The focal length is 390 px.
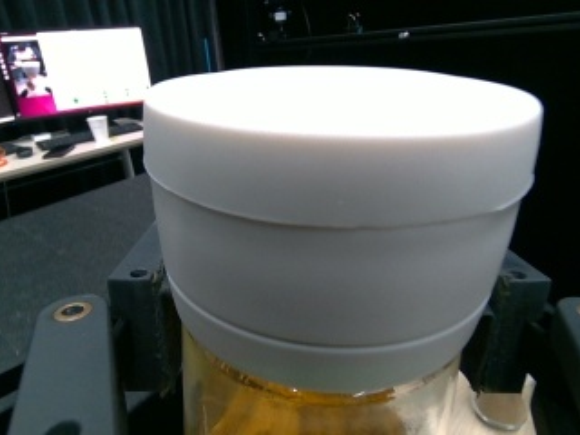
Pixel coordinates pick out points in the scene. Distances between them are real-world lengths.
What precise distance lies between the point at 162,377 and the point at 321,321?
4.2 centimetres

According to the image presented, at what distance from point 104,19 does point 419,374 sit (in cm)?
231.0

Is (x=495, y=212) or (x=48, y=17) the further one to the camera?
(x=48, y=17)

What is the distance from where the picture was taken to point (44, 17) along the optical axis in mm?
1691

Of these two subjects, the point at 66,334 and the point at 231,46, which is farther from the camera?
the point at 231,46

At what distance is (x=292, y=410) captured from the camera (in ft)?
0.21

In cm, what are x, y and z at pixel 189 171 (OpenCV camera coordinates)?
(-1.3, -0.6, 5.1)

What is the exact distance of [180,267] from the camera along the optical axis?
0.06 m

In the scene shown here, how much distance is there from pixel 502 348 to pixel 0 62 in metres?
1.89

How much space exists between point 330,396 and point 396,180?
0.122ft

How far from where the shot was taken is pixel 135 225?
24.8 centimetres

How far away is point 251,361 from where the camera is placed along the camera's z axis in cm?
6.2

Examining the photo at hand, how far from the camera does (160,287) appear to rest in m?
0.08

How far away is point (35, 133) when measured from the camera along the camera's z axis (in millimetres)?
1637

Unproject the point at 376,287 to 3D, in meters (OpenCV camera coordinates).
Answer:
(0.011, 0.009, 0.053)

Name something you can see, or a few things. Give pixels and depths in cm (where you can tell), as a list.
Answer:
- amber glass [318, 412]
- white lid [341, 218]: 4.8 cm

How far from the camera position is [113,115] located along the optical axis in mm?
1796

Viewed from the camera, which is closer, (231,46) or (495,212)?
(495,212)
